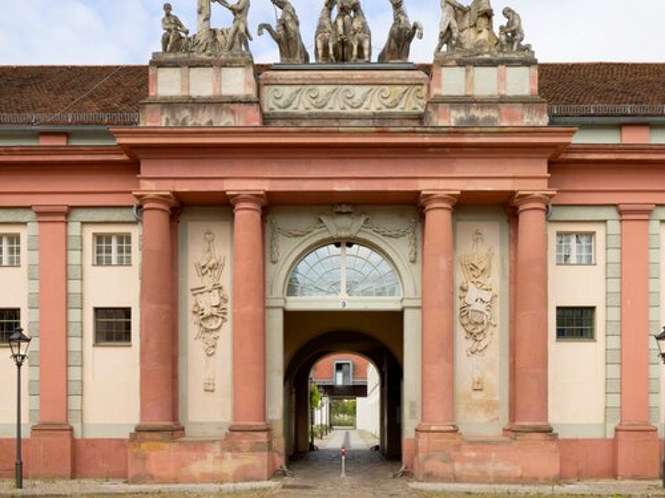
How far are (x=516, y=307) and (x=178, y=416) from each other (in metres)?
8.90

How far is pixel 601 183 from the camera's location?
2568cm

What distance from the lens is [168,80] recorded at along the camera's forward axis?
2478cm

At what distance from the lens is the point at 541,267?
2439 cm

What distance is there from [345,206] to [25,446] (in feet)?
33.3

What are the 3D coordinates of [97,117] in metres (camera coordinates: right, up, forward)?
(-6.33, 3.55, 27.09)

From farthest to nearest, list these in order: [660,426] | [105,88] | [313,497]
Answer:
[105,88] > [660,426] > [313,497]

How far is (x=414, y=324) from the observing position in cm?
2566

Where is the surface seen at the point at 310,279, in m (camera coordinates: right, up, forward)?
(-0.58, -0.80, 26.27)

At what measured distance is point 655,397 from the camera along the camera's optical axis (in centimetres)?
2540

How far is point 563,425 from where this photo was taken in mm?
25354

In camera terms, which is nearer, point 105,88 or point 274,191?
point 274,191

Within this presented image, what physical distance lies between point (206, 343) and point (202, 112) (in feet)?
19.0

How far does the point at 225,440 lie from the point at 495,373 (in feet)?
22.8

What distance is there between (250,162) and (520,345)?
8026 mm

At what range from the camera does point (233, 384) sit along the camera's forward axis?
81.2ft

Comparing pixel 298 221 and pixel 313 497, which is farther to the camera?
pixel 298 221

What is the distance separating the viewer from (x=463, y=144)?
2429 centimetres

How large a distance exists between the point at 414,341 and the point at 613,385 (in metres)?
5.18

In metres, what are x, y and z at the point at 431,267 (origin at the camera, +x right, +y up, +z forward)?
(2.43, -0.46, 24.57)

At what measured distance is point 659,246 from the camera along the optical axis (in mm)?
25745

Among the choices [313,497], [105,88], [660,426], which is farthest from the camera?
[105,88]
